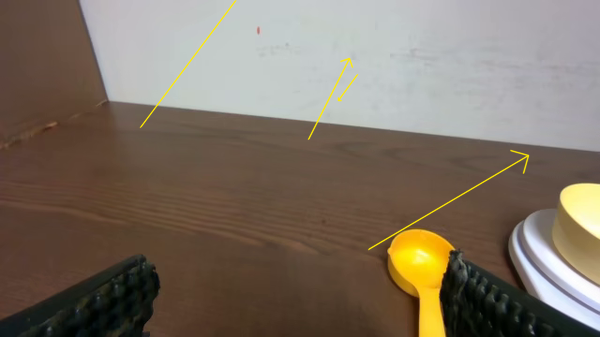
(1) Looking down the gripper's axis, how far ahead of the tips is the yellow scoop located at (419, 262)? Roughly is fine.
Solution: Around 167 millimetres to go.
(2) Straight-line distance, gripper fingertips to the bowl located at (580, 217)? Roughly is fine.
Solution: The fingertips are 284 millimetres from the bowl located at (580, 217).
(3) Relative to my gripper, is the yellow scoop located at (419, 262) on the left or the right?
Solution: Hmm, right.
